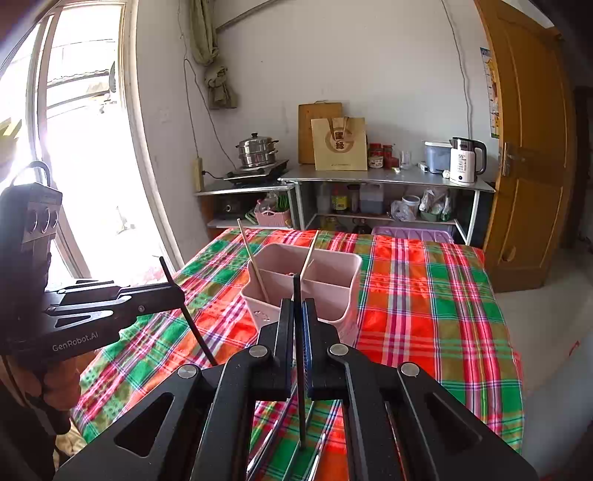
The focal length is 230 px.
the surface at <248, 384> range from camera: 6 centimeters
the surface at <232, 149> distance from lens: 170 centimeters
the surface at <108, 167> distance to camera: 152 centimeters
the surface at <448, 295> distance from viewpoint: 37 centimeters
